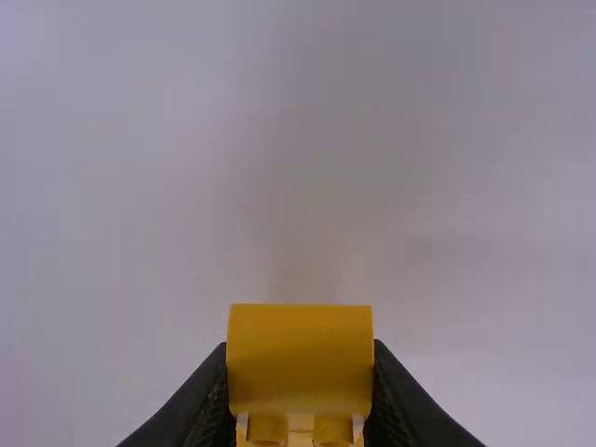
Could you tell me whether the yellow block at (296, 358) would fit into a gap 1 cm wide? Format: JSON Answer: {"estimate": false}
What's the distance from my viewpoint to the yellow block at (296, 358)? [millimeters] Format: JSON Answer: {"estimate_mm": 80}
